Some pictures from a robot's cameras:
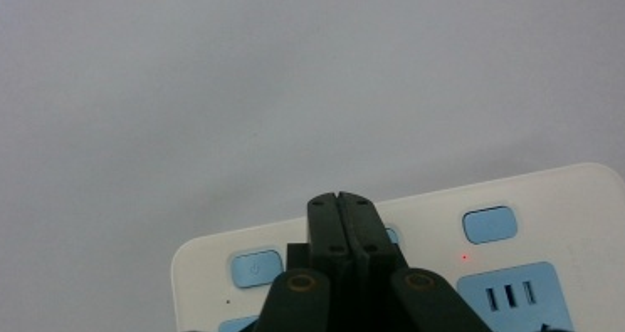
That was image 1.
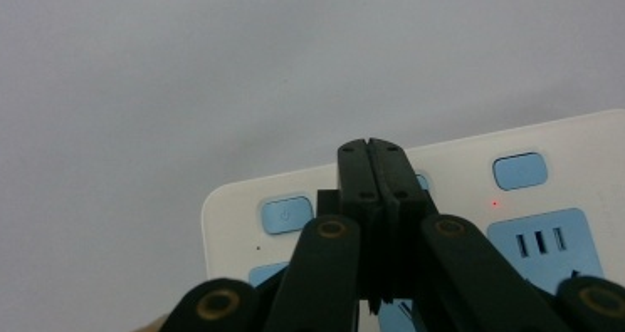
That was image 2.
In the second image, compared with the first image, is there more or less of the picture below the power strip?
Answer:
more
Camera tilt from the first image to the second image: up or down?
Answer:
down
